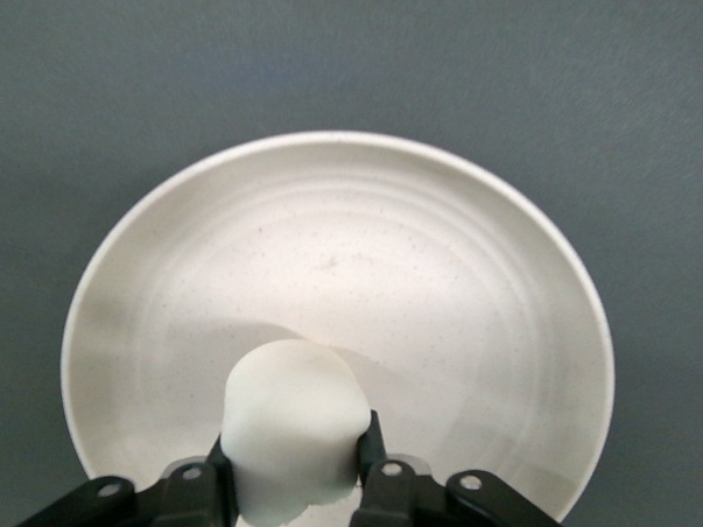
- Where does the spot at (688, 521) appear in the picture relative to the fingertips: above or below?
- Below
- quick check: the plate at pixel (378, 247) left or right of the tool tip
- Right
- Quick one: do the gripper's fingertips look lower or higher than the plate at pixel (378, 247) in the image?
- Lower
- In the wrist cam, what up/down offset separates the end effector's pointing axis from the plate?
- Up by 75 millimetres
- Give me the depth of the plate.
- 169 millimetres
